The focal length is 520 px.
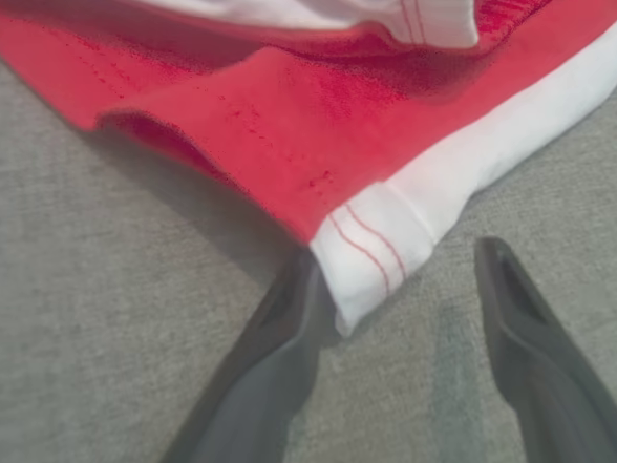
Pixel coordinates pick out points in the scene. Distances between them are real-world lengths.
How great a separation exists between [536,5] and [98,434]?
154 millimetres

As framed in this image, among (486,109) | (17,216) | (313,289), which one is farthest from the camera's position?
(486,109)

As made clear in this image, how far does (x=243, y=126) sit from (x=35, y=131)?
4.6 centimetres

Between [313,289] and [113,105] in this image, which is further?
[113,105]

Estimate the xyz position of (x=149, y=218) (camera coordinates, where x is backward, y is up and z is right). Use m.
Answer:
(-0.117, 0.003, -0.033)

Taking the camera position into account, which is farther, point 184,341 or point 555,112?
point 555,112

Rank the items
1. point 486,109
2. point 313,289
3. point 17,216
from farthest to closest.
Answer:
1. point 486,109
2. point 17,216
3. point 313,289

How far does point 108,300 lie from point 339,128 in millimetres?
60

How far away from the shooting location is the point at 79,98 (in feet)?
0.408

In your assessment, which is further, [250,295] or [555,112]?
[555,112]

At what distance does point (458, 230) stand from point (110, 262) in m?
0.078

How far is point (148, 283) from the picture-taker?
4.42 inches

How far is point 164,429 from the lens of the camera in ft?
0.339

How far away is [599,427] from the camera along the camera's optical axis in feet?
0.204

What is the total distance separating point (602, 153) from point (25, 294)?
15.2 cm

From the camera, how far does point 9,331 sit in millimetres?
106

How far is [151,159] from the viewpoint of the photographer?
0.124 metres

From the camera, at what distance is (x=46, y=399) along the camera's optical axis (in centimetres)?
10.3

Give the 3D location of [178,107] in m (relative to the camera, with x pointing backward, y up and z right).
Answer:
(-0.111, 0.026, -0.026)

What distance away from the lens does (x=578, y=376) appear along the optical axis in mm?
69

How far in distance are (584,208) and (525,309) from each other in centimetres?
7.3

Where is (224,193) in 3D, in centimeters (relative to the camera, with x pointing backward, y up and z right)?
(-12.3, 0.9, -1.9)

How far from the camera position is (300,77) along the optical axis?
12.7 centimetres
